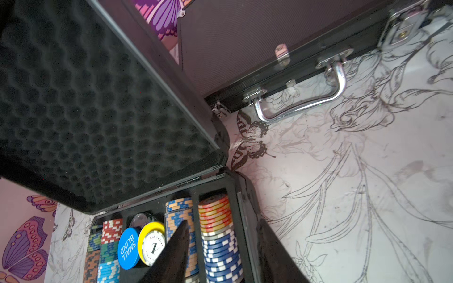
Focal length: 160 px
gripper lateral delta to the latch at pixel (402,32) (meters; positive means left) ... -0.167
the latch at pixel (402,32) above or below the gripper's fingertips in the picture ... above
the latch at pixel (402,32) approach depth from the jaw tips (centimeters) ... 11.4
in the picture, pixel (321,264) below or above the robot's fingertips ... below
